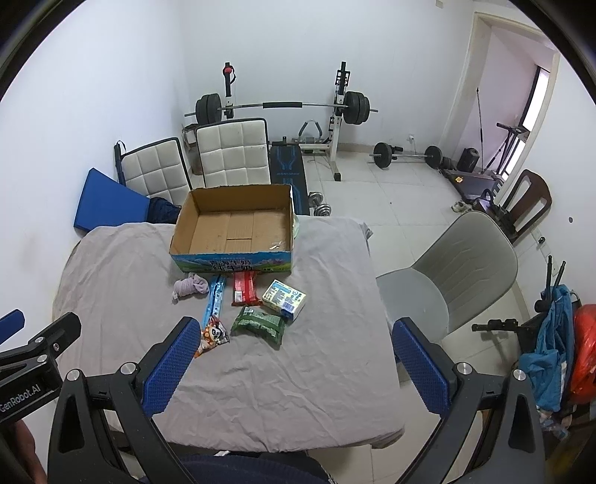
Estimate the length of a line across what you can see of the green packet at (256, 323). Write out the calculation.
Actual size ~ 12.1 cm
Opposite edges: (236, 317), (283, 331)
Size in the image = sqrt((283 - 236)**2 + (331 - 317)**2) = 49 px
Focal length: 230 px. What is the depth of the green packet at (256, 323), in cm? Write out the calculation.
Depth = focal length * actual size / size in the image = 230 * 12.1 / 49 = 56.8 cm
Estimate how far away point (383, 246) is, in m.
1.60
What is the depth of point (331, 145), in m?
2.03
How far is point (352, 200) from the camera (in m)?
1.88
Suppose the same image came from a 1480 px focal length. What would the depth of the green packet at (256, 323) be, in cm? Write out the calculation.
Depth = focal length * actual size / size in the image = 1480 * 12.1 / 49 = 365.5 cm
